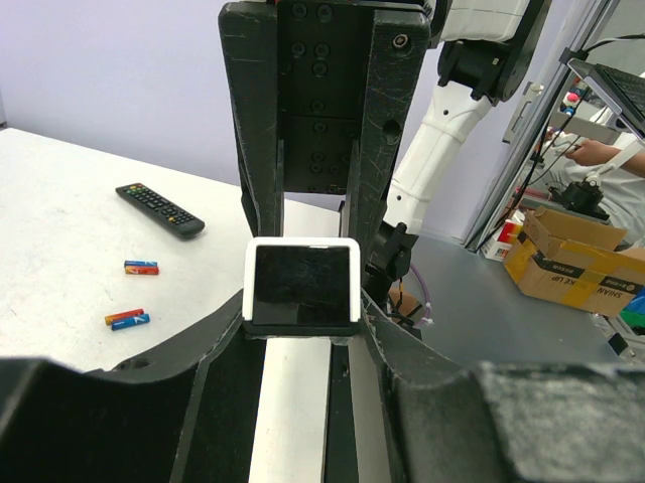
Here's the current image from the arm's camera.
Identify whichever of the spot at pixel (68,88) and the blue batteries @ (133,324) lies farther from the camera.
the spot at pixel (68,88)
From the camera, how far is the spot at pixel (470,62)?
0.454 m
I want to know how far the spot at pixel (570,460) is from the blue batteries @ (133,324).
0.513 m
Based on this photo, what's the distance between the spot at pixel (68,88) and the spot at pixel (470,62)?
0.756 m
